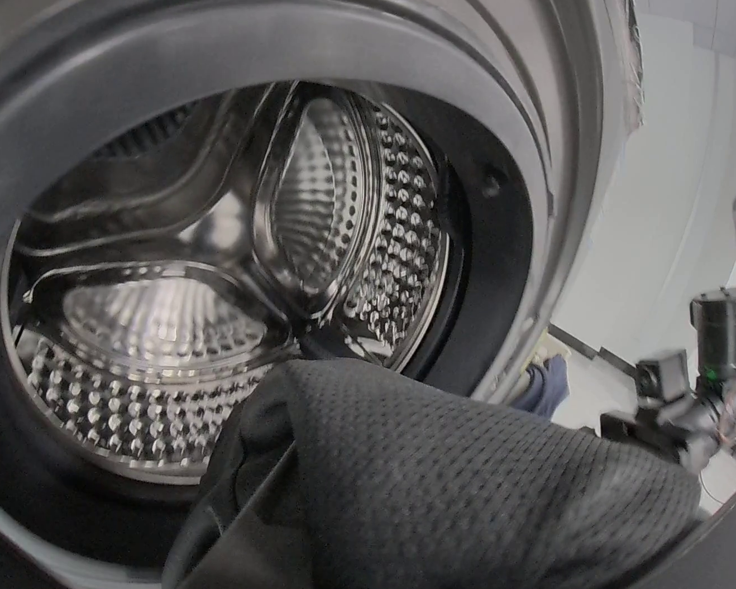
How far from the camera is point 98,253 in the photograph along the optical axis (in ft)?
0.80

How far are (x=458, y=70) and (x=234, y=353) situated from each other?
472mm

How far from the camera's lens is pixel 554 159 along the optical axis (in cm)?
14.6

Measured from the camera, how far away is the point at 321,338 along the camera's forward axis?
46.8cm

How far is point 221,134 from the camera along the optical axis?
271 millimetres

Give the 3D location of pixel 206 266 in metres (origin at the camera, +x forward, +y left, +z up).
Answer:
(0.330, 0.202, 0.033)

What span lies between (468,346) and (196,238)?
313mm

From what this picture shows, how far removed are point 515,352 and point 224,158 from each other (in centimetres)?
38.0

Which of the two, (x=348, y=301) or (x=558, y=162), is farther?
(x=348, y=301)

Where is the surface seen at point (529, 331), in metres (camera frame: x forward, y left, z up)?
(0.277, -0.164, -0.040)

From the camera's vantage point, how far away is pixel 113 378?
27.8cm

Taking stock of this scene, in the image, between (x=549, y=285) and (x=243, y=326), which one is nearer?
(x=549, y=285)

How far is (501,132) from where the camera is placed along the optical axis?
8.7cm

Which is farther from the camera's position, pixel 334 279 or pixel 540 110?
pixel 334 279

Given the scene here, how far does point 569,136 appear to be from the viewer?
0.466ft

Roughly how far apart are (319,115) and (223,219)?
18.6 centimetres

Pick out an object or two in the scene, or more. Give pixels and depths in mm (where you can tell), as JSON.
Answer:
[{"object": "empty drum", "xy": [232, 284], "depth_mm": 368}, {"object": "garment", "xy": [479, 496]}]

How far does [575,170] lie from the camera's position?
0.551ft
